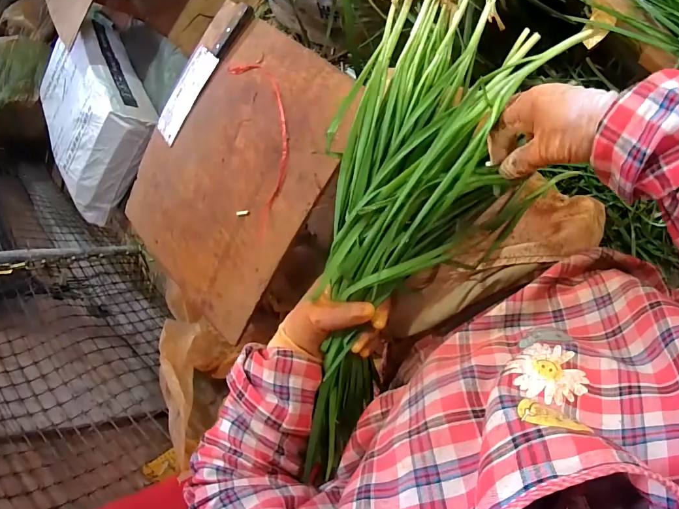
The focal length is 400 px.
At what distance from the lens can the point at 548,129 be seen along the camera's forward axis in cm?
23.7

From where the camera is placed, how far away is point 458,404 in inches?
9.40

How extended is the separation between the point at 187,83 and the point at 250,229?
282 millimetres

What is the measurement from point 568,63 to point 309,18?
1.457 feet

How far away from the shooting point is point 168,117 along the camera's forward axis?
2.119 feet

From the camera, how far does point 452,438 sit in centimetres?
21.7

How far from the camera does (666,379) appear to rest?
0.608 feet

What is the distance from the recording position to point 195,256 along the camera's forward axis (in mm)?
649

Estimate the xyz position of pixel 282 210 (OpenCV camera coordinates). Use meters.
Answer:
(-0.080, -0.060, 0.559)

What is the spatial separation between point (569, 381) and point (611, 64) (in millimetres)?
573

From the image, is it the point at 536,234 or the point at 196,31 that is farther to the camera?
the point at 196,31

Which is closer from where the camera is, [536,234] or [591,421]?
[591,421]

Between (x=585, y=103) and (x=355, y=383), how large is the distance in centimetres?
30.7

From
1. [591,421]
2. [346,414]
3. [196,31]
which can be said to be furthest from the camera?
[196,31]

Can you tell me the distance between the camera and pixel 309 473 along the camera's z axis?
1.120 feet

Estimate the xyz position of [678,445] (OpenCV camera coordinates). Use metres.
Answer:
(0.171, 0.116, 0.141)

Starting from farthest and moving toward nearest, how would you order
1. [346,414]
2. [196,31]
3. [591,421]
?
[196,31] → [346,414] → [591,421]

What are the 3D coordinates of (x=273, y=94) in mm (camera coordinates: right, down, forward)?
(-104, -223, 542)

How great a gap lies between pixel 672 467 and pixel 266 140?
57.7cm

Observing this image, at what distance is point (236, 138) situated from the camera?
582mm

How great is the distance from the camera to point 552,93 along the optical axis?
235mm

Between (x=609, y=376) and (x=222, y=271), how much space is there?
1.799 feet
